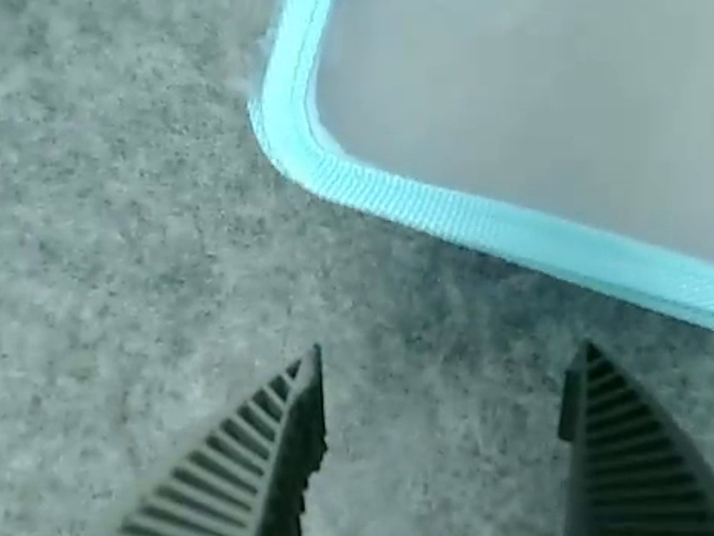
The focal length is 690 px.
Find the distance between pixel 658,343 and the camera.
Roughly 0.157 m.
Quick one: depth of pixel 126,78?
Roughly 0.162 m.
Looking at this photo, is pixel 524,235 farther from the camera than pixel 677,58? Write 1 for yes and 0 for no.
0
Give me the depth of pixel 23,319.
Roughly 0.157 m.
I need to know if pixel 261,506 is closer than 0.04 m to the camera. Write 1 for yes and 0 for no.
0
